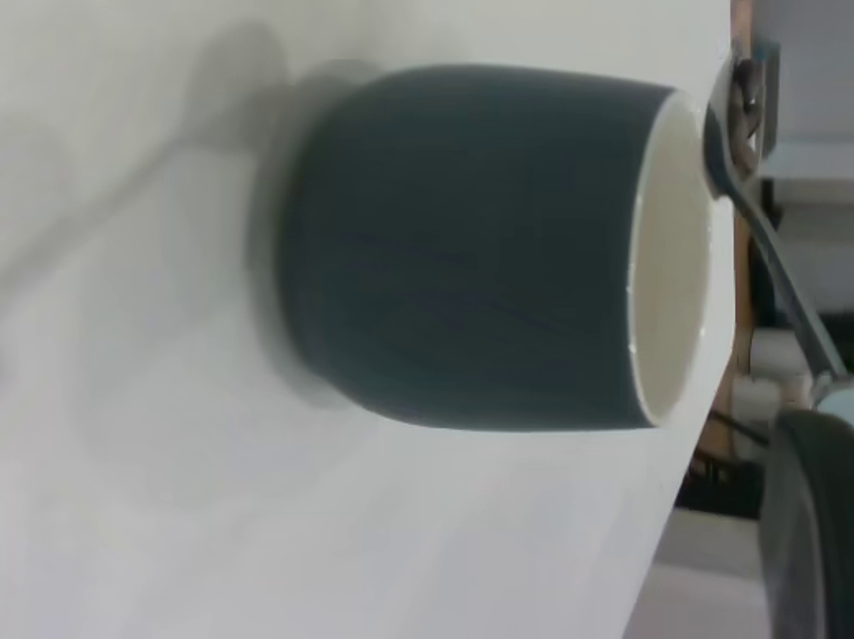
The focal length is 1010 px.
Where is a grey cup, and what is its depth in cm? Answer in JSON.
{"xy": [478, 269], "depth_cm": 22.3}
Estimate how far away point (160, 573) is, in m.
0.223
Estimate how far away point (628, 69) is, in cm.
51.7
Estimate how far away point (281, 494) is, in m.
0.262
